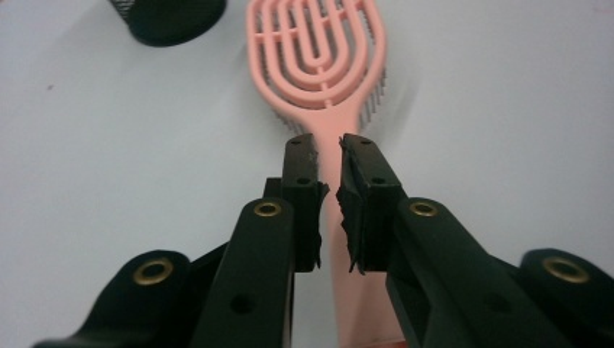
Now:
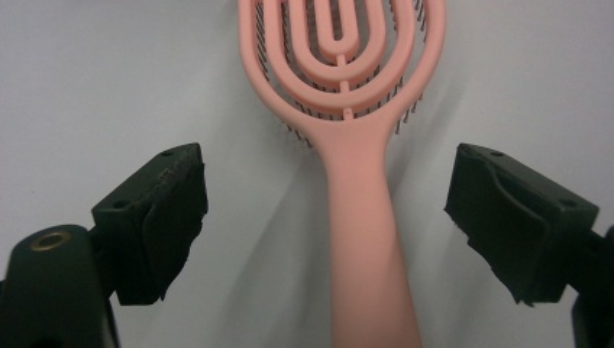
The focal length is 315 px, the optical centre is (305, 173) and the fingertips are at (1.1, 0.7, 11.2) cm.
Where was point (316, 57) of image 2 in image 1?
[303, 71]
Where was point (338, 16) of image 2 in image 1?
[315, 44]
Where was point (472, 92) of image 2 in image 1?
[423, 91]
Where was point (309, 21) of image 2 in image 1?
[296, 50]
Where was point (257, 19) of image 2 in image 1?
[260, 54]
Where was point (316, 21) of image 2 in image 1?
[301, 49]
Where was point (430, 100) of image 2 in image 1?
[393, 97]
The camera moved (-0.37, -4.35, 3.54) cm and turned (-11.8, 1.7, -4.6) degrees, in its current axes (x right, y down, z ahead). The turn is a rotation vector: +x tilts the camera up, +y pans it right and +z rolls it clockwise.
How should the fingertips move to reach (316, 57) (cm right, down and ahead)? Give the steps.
In image 1: (303, 71)
Lens distortion: small
With the camera's turn undone = (303, 71) rotated by (11.8, -1.7, 4.6) degrees = (305, -7)
Disparity in y = -7 - 57 = -64 px
Pixels from centre = -7 - 173 = -180 px
Depth = (focal length * move down - pixels from centre * move ahead) / disparity = (315 * (-4.35) - (-180) * 3.54) / (-64) = (-1370.25 - (-637.2)) / (-64) = -733.05 / (-64) = 11.5 cm
Right of the camera = (x - centre x) * depth / focal length = (316 - 305) * 11.5 / 315 = 0.4 cm
Down from the camera = (y - centre y) * depth / focal length = (57 - 173) * 11.5 / 315 = -4.2 cm
Offset = (right, down, depth) - fingertips = (0.4, -4.2, 11.5) - (1.1, 0.7, 11.2) = (-0.7, -4.9, 0.3) cm
Between the fingers? no
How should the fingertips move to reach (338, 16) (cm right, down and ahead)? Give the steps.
In image 1: (315, 44)
Lens distortion: small
With the camera's turn undone = (315, 44) rotated by (11.8, -1.7, 4.6) degrees = (321, -39)
Disparity in y = -39 - 16 = -55 px
Pixels from centre = -39 - 173 = -212 px
Depth = (focal length * move down - pixels from centre * move ahead) / disparity = (315 * (-4.35) - (-212) * 3.54) / (-55) = (-1370.25 - (-750.48)) / (-55) = -619.77 / (-55) = 11.3 cm
Right of the camera = (x - centre x) * depth / focal length = (338 - 305) * 11.3 / 315 = 1.2 cm
Down from the camera = (y - centre y) * depth / focal length = (16 - 173) * 11.3 / 315 = -5.6 cm
Offset = (right, down, depth) - fingertips = (1.2, -5.6, 11.3) - (1.1, 0.7, 11.2) = (0.1, -6.3, 0.1) cm
Between the fingers? no
